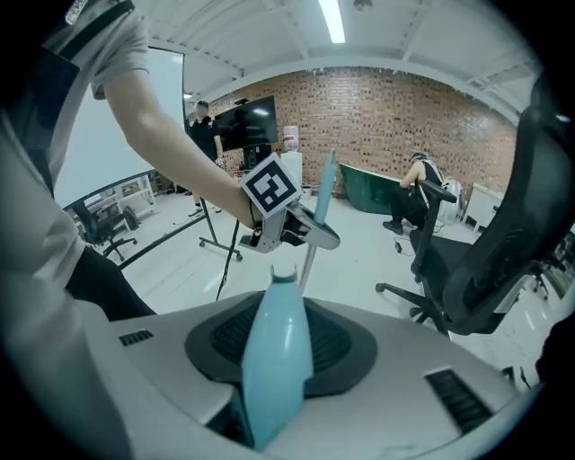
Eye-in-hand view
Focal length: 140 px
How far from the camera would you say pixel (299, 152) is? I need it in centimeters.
Looks like 237.7 cm.
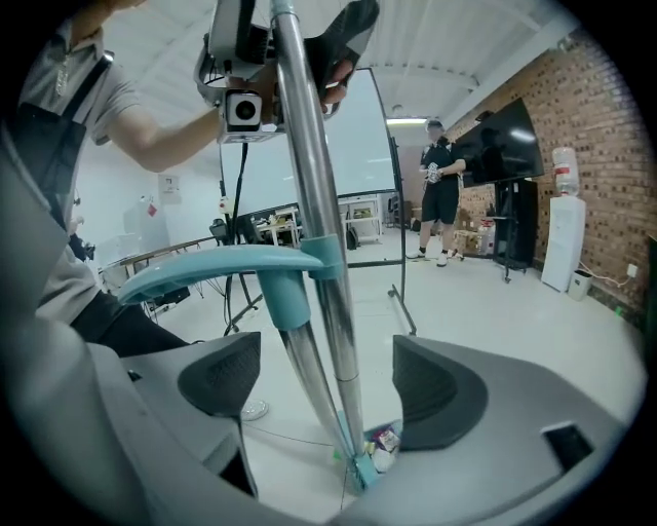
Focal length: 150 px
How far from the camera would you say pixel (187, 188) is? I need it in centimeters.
Looks like 292.7 cm.
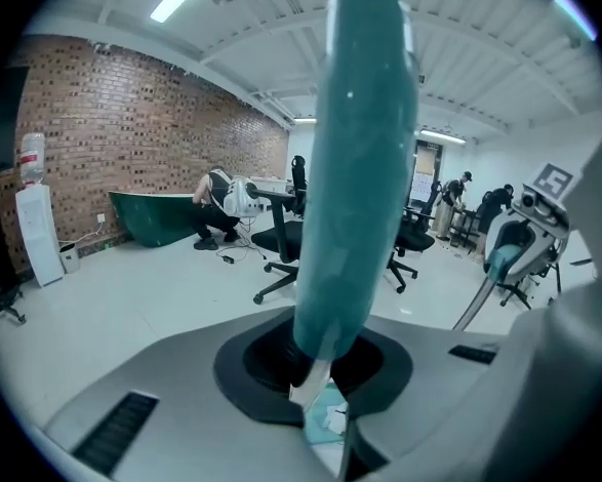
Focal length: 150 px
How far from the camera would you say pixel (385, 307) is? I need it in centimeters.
Looks like 103.9 cm.
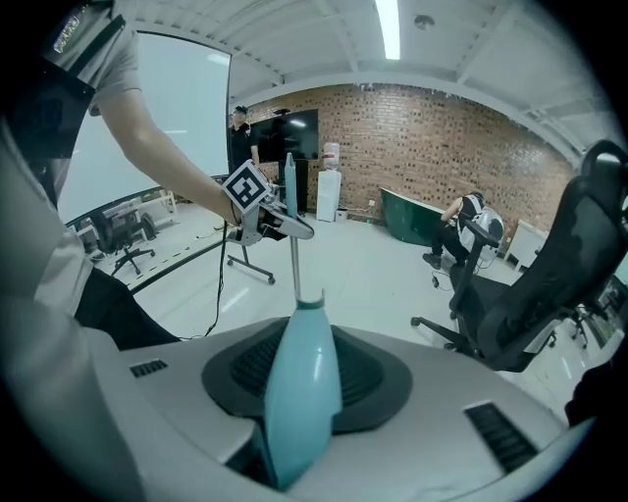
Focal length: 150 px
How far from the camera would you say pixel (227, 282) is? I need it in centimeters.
Looks like 115.4 cm.
